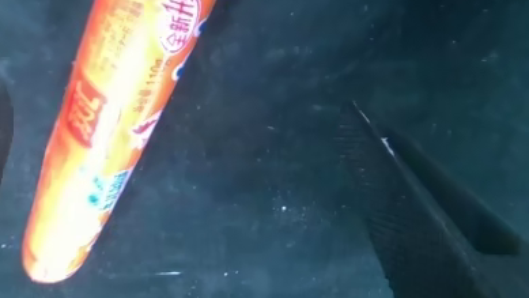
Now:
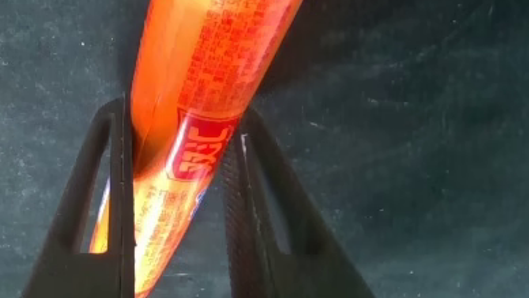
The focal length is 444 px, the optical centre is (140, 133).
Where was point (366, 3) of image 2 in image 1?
[296, 25]
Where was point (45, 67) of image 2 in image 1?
[44, 83]
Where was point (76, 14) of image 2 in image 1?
[67, 40]
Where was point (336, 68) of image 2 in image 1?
[281, 79]
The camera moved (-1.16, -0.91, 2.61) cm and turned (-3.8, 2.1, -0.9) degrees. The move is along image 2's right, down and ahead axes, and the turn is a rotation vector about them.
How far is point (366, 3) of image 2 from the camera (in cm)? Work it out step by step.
Same point in image 1: (296, 25)
Lens distortion: small
With the camera's turn undone = (296, 25) rotated by (3.8, -2.1, 0.9) degrees = (283, -3)
Shift in x = 283 - 366 = -83 px
Pixels from centre = 283 - 140 = 143 px
Depth = (focal length * move right - pixels from centre * move ahead) / shift = (444 * (-1.16) - 143 * 2.61) / (-83) = (-515.04 - 373.23) / (-83) = -888.27 / (-83) = 10.7 cm
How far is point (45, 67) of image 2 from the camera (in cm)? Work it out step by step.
Same point in image 1: (44, 83)
Lens distortion: small
With the camera's turn undone = (44, 83) rotated by (3.8, -2.1, 0.9) degrees = (27, 51)
Shift in x = 27 - 45 = -18 px
Pixels from centre = 27 - 140 = -113 px
Depth = (focal length * move right - pixels from centre * move ahead) / shift = (444 * (-1.16) - (-113) * 2.61) / (-18) = (-515.04 - (-294.93)) / (-18) = -220.11 / (-18) = 12.2 cm
